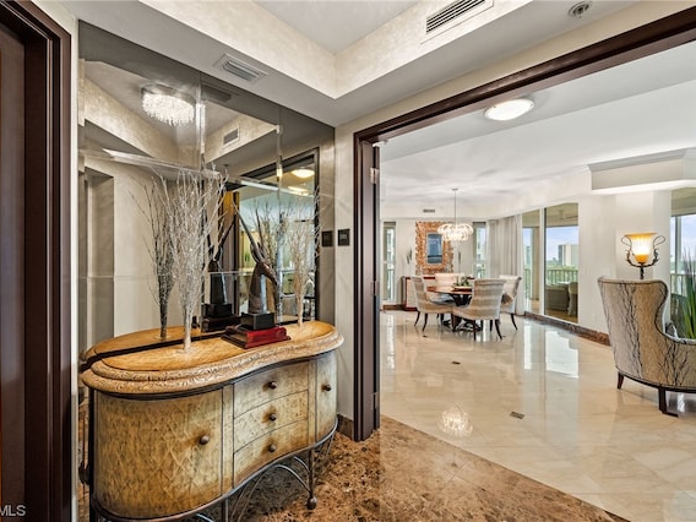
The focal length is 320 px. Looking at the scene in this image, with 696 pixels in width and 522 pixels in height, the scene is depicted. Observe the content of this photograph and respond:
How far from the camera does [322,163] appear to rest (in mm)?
2630

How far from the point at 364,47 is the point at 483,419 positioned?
121 inches

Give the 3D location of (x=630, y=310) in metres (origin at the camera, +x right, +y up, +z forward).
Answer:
(2.75, -0.48, 3.19)

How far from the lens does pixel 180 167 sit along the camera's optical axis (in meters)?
1.77

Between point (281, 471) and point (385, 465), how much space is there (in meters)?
0.71

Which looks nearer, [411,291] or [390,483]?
[390,483]

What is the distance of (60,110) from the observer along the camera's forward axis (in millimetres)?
1275

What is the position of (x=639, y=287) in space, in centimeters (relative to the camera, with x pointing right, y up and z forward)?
(273, -25, 308)

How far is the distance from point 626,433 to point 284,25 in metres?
3.90

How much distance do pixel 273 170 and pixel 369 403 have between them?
1.94 metres

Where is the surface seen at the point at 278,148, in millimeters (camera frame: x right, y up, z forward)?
(-516, 831, 2326)

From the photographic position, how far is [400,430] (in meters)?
2.63

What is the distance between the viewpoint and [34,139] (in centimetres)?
124

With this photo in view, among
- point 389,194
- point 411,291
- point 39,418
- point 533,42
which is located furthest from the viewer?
point 411,291

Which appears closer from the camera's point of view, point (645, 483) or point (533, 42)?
point (533, 42)

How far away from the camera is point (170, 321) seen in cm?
177

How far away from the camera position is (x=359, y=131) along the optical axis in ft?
8.10

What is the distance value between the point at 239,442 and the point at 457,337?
16.5 ft

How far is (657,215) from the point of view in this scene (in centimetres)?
506

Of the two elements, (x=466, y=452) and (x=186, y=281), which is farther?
(x=466, y=452)

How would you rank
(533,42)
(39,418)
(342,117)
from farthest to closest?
(342,117) > (533,42) > (39,418)

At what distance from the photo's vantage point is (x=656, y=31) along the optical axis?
1.37 m

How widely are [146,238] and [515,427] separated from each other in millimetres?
3103
